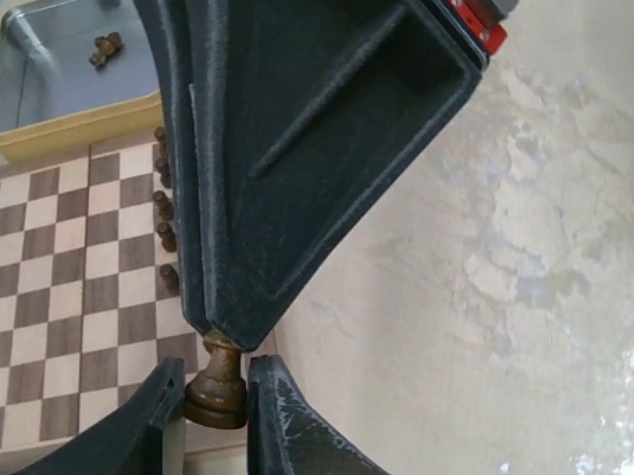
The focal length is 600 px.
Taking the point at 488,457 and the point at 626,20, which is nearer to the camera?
the point at 488,457

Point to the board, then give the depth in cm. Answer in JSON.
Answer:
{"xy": [36, 307], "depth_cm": 44.5}

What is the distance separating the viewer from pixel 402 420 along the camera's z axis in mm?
393

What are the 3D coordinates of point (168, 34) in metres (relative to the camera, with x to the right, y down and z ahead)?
(-0.035, -0.048, 0.141)

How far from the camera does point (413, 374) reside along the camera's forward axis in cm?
40.8

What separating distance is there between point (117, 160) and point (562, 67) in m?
0.385

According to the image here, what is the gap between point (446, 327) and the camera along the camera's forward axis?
0.422 meters

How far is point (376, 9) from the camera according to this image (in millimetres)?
134

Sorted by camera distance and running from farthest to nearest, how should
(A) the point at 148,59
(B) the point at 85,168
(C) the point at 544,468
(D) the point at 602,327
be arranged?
(A) the point at 148,59 → (B) the point at 85,168 → (D) the point at 602,327 → (C) the point at 544,468

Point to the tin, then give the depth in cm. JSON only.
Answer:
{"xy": [79, 125], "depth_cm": 51.2}

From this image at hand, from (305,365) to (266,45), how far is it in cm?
32.0

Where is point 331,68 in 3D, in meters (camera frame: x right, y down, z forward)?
(0.003, -0.037, 0.133)

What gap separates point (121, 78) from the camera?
0.597 m

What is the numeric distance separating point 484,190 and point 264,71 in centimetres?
37.3

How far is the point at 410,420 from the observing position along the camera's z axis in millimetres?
393

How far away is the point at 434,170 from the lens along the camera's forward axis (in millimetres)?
491

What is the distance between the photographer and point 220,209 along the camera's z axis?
12.1cm

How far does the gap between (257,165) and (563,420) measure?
331mm

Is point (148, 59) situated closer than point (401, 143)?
No
